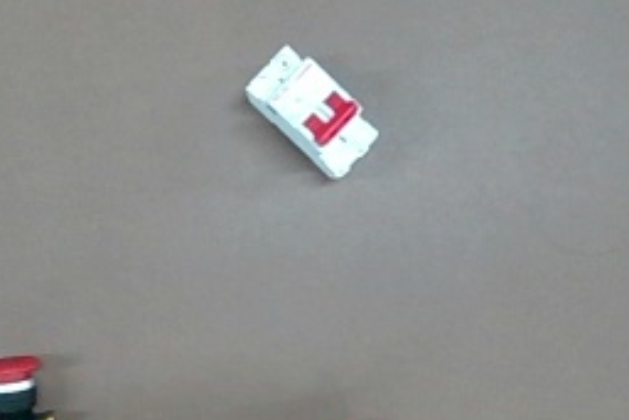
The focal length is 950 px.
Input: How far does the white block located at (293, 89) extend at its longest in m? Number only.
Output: 0.075
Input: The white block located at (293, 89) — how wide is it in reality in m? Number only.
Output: 0.041
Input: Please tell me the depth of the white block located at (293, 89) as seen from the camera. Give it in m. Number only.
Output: 0.545
